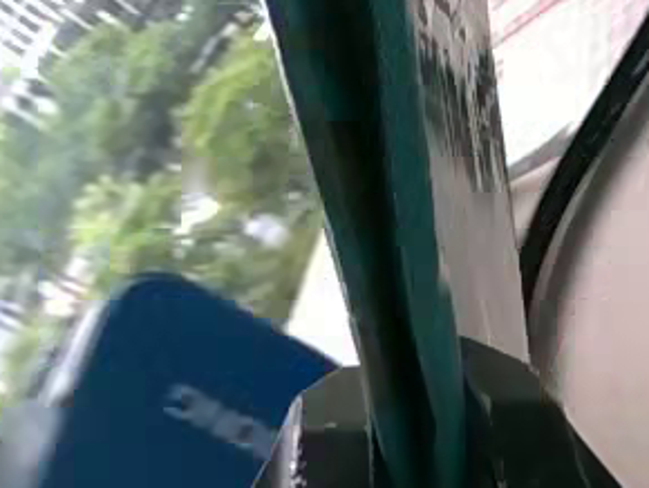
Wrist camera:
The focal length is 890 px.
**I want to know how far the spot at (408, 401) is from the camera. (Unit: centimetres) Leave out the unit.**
6.5

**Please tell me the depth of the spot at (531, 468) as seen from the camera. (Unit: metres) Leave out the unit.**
0.066

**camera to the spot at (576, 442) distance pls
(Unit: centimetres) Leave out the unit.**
7.0

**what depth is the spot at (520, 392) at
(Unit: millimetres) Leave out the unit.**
74

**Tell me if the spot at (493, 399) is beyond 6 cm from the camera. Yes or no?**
yes

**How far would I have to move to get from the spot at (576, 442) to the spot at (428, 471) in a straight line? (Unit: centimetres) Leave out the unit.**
1.3

